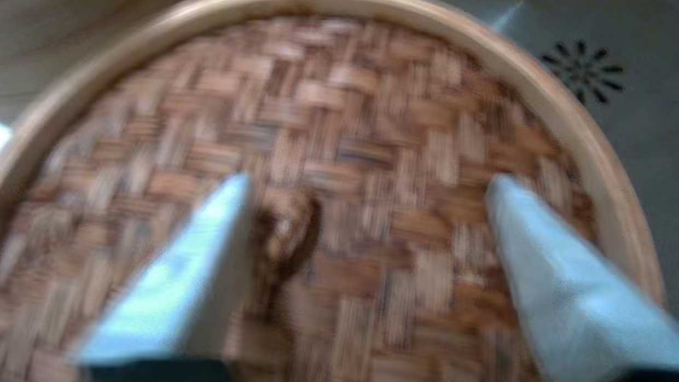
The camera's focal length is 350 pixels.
Q1. The small brown knob @ 286,229 or the lid @ 373,121, farther from camera?
A1. It would be the lid.

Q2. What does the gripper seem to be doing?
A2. It seems to be reaching down to grasp or let go of the handle on a woven lid.

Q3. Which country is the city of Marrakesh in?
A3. Marrakesh is in Morocco.

Q4. farther from camera: the spot at pixel 86,120 than the spot at pixel 394,329?
A4. yes

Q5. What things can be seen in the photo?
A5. A round woven lid with a small handle, two gripper fingers, and a grey surface with a dark flower-like pattern

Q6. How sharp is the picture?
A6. It is quite blurry, as if the camera was moving.

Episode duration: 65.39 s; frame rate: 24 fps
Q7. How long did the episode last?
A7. 65.39 s

